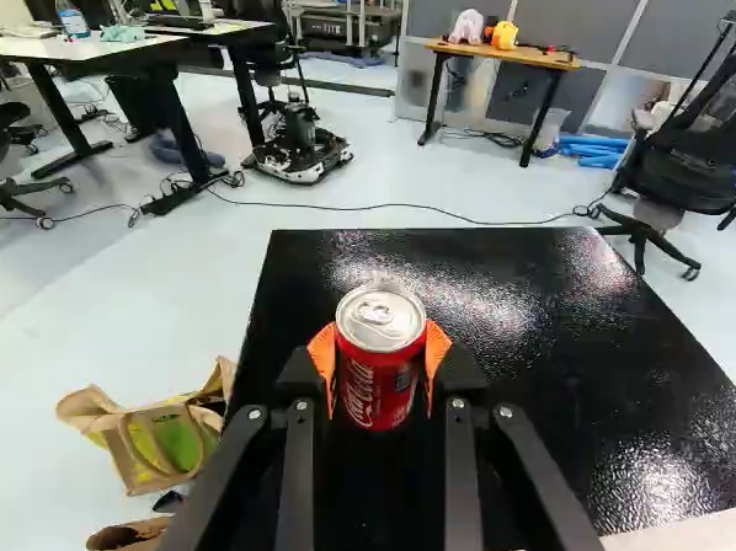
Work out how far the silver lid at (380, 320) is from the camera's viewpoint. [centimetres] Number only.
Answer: 18.2
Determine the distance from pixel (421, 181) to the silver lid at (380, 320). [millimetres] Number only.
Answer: 2140
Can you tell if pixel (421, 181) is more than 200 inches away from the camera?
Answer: No.
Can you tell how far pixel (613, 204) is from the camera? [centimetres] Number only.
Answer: 198.8
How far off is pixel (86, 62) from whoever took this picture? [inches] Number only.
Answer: 42.7
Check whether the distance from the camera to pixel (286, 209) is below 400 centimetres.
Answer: Yes.
